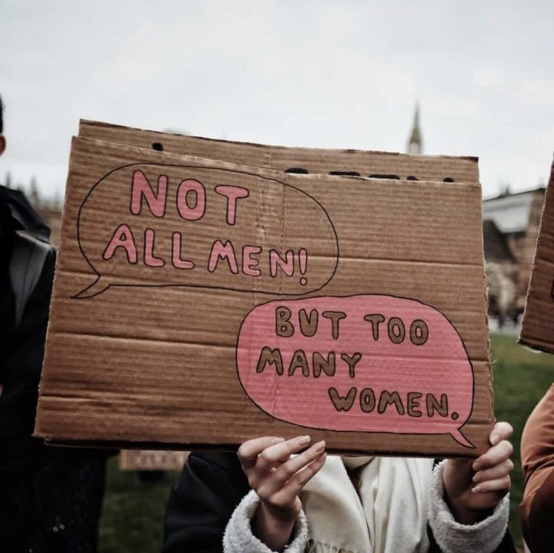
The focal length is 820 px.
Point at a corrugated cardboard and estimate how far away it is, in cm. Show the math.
Position in the image: (255, 306)
Endpoints: (55, 293), (484, 317)
Apparent size = sqrt((484 - 55)^2 + (317 - 293)^2) = 430 px
Actual size: about 45.0 cm
Depth = focal length * actual size / apparent size = 820 * 45.0 / 430 = 85.8 cm
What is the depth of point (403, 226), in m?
0.886
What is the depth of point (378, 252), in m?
0.880
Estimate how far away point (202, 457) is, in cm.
101.3
